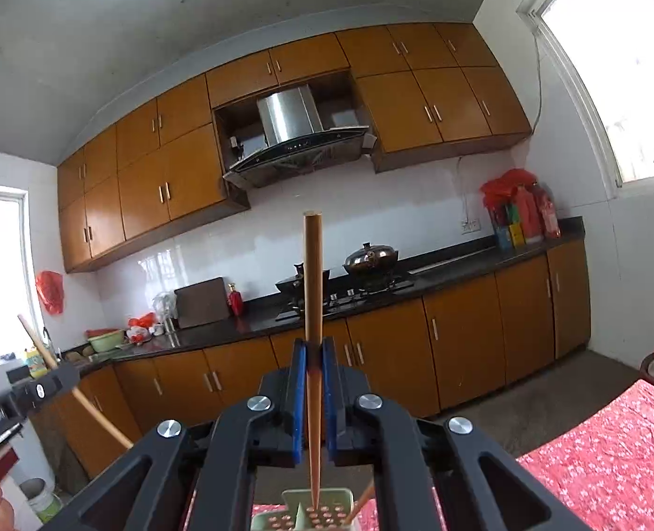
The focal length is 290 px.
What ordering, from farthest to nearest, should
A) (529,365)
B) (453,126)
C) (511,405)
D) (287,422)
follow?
(453,126)
(529,365)
(511,405)
(287,422)

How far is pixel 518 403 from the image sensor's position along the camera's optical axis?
3.953ft

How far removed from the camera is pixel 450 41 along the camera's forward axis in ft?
4.845

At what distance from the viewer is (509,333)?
133.0 centimetres

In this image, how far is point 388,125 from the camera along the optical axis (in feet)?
5.025

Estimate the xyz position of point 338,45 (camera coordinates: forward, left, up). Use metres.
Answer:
(1.519, -0.094, 1.455)

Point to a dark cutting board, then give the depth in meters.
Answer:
(202,301), 1.937 meters

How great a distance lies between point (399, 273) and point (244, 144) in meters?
1.426

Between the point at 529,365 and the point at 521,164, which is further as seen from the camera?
the point at 521,164

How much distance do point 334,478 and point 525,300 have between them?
135.1 centimetres

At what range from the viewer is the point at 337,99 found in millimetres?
1905

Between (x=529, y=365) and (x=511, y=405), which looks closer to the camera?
(x=511, y=405)

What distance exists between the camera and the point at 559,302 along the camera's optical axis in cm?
129.6

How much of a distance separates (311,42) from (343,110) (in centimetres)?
57.2

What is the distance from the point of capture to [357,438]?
68 millimetres

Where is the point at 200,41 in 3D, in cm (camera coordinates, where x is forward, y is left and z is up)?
(153.0, 91.2, 168.1)

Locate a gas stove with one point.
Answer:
(348, 292)

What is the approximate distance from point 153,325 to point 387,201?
6.472ft

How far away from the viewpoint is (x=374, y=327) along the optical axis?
136.6 centimetres
